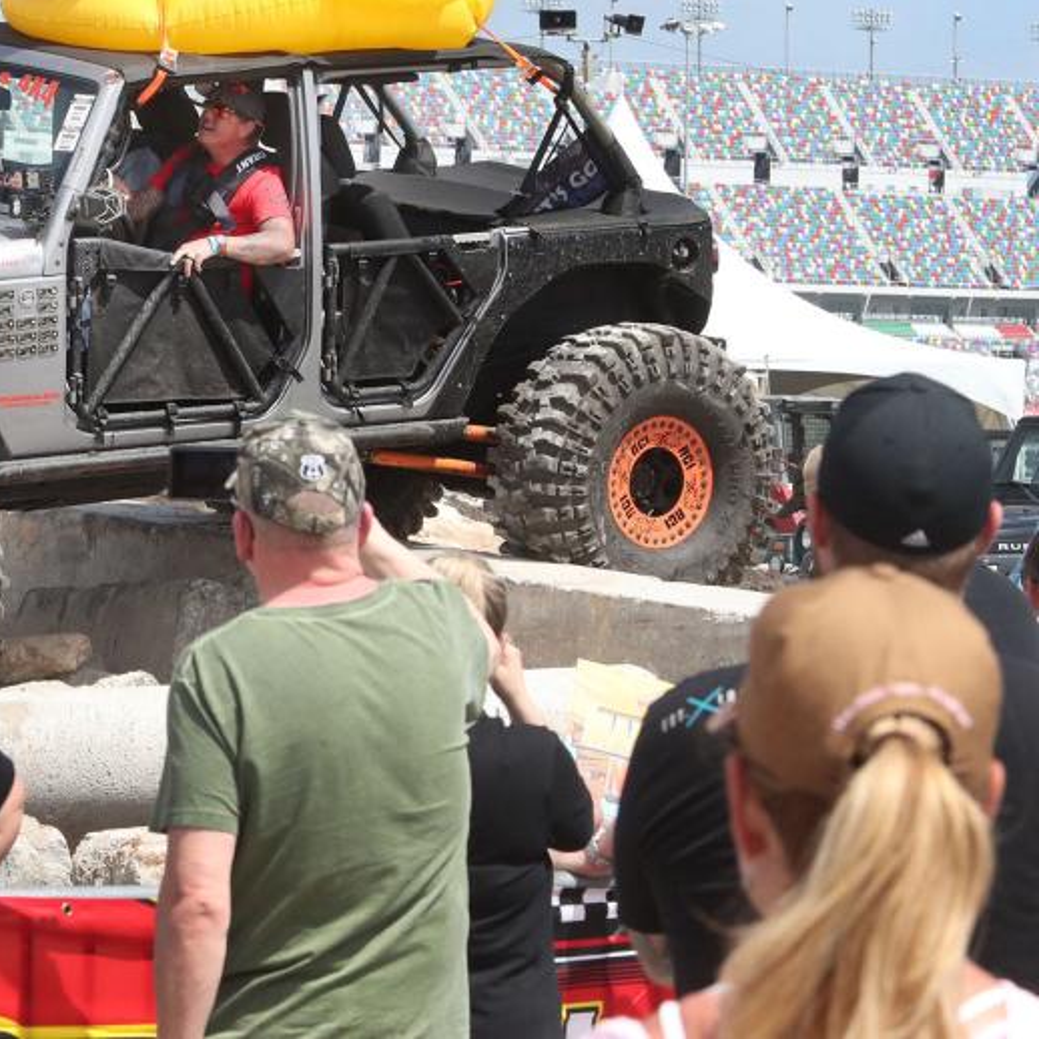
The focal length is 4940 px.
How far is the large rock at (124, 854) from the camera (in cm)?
1118.8
